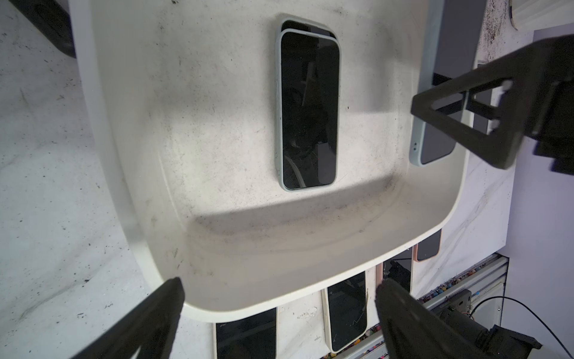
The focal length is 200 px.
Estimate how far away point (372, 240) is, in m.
0.234
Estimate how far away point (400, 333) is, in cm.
8.3
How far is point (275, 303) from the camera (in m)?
0.157
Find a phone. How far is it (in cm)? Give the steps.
Position in the image: (246, 338)
Endpoints: (213, 333), (276, 333)
Apparent size = 276 - 213 = 63 px
Real size: about 7.8 cm
Distance from the camera = focal length * real size / apparent size = 200 * 7.8 / 63 = 24.8 cm
